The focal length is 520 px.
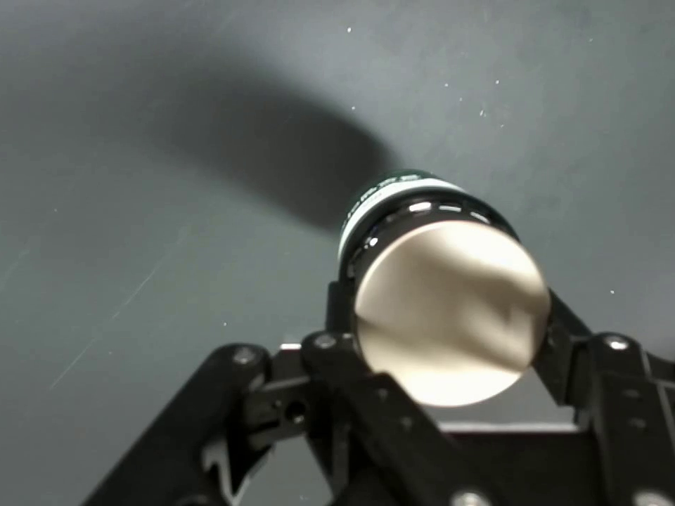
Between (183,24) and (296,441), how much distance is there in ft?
0.912

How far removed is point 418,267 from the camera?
0.144 metres

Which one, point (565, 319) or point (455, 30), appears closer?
point (565, 319)

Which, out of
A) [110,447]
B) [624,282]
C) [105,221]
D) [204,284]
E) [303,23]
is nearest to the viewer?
[303,23]

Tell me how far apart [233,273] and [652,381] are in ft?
0.790

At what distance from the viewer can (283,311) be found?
32.4cm

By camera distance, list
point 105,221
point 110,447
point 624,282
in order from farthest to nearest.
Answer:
point 624,282
point 110,447
point 105,221

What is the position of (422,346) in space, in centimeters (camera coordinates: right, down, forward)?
(2.4, 2.7, 14.9)

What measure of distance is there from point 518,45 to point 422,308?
0.661 ft

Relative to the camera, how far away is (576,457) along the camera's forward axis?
0.289ft

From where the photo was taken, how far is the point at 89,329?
0.995ft

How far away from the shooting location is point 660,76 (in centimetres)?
30.5

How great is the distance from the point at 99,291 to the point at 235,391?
8.79 inches

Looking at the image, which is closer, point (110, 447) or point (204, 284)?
point (204, 284)

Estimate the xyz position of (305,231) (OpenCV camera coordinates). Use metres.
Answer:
(-0.019, -0.013, 0.304)

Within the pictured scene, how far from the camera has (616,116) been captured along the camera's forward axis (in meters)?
0.311

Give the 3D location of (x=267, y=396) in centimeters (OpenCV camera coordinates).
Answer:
(-1.5, 3.1, 11.3)

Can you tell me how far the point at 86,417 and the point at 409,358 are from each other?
0.264 meters

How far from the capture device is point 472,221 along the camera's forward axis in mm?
144

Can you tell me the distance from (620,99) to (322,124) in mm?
181

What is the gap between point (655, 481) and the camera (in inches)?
2.82

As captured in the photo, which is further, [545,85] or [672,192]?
[672,192]

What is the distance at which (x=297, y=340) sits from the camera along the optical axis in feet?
1.098
